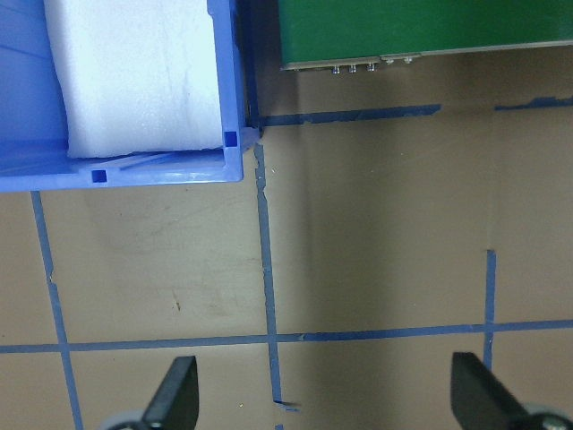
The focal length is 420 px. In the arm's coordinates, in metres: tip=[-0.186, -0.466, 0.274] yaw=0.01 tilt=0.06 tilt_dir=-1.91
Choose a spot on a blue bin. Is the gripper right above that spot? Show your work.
Blue bin: pixel (34, 161)
Spot straight below the gripper: (307, 226)
Gap right in the picture ≈ -0.235 m
Gap up in the picture ≈ 0.075 m
Picture right, in the arm's axes = (cos(yaw), sin(yaw)) = (cos(0.01), sin(0.01)) = (1.000, 0.010)
Picture up, in the arm's axes = (-sin(yaw), cos(yaw)) = (-0.010, 1.000)
Move = gap right × picture right + gap up × picture up = -0.235 × (1.000, 0.010) + 0.075 × (-0.010, 1.000) = (-0.236, 0.073) m
Goal = tip + move = (-0.186, -0.466) + (-0.236, 0.073) = (-0.422, -0.393) m
Length of the move = √((-0.236)² + 0.073²) = 0.247 m
Lined up (within 0.02 m)? 0.247 ≥ 0.02, so no
